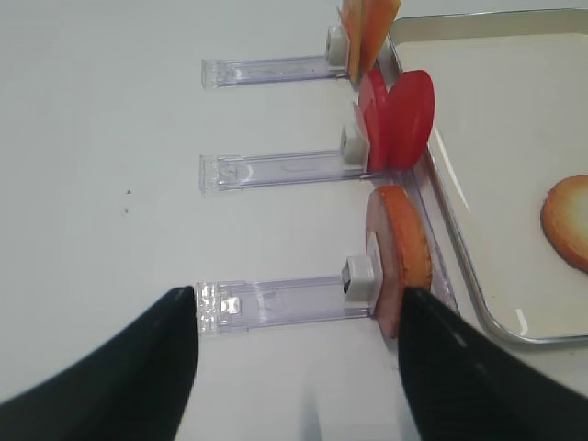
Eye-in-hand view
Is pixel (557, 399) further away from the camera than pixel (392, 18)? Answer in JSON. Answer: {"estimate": false}
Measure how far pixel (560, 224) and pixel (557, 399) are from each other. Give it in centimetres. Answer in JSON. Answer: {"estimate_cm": 31.1}
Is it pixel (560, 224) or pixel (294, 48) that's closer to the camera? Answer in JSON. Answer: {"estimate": "pixel (560, 224)"}
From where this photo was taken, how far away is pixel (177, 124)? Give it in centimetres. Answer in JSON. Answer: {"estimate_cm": 45.1}
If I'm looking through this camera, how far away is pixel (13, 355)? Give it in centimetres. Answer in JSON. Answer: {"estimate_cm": 32.8}
